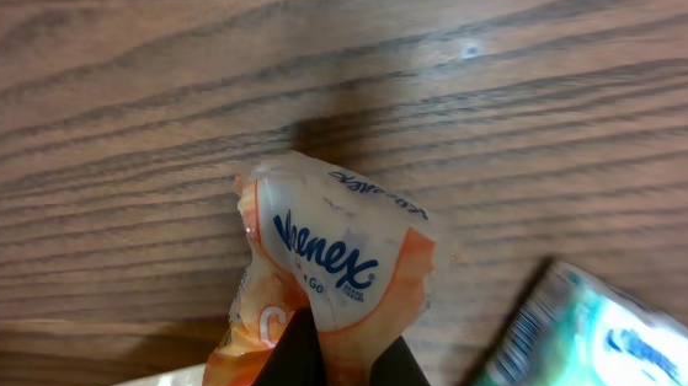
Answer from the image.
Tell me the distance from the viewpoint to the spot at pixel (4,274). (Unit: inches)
about 6.4 inches
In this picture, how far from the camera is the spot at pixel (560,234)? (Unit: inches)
about 5.7 inches
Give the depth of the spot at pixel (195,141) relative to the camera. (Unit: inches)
about 5.7 inches
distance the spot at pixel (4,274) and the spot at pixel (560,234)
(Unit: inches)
about 8.6 inches
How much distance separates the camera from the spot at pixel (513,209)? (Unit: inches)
about 5.6 inches
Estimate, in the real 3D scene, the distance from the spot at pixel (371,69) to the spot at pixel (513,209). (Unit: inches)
about 2.8 inches
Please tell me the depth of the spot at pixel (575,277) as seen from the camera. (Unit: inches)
about 5.4 inches
